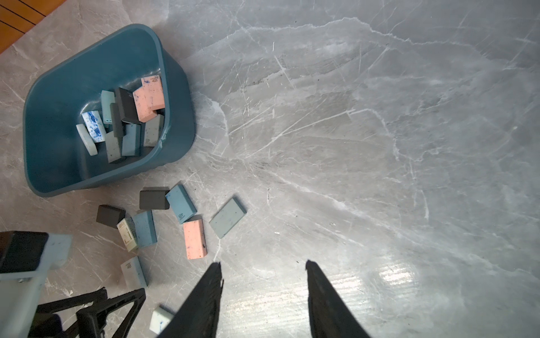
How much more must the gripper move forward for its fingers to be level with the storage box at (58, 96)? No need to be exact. About 24 cm.
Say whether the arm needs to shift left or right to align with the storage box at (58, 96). That's left.
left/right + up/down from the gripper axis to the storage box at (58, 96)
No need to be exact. You'd move 32 cm to the left and 5 cm up.
